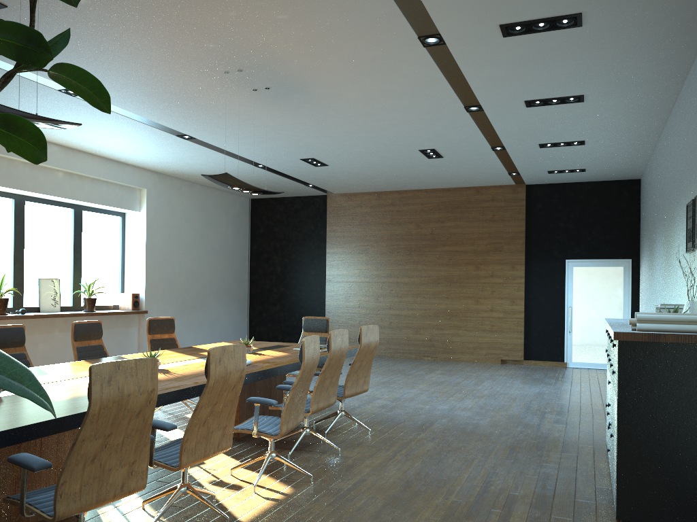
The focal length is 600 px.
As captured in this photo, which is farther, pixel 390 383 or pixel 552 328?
pixel 552 328

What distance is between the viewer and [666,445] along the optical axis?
12.4ft

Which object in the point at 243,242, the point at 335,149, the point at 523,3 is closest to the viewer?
the point at 523,3

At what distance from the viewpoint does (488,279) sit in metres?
12.6

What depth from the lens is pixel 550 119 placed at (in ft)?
25.5

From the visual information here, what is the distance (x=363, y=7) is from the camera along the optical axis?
15.6ft

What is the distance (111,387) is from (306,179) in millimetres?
9649

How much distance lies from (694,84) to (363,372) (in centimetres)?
425

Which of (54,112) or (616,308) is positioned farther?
(616,308)

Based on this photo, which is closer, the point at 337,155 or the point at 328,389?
the point at 328,389

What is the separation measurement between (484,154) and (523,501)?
6.70 metres

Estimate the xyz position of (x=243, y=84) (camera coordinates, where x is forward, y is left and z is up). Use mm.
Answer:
(6584, 1148, 2233)

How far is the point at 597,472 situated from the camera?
499 cm

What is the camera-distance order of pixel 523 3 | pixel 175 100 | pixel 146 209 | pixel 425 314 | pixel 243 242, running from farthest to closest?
pixel 243 242 → pixel 425 314 → pixel 146 209 → pixel 175 100 → pixel 523 3

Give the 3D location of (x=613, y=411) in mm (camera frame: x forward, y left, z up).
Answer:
(4383, -1927, -893)

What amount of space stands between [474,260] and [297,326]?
4.46 metres

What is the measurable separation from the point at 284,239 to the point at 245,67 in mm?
8466

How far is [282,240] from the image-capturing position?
47.5 ft

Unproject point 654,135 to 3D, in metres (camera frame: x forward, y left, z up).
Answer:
(8.46, -4.29, 2.15)

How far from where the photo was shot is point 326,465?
5.06 meters

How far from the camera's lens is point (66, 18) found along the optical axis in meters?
5.01

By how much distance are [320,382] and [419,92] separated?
11.6 feet

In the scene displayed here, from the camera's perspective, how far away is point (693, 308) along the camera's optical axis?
14.8 feet
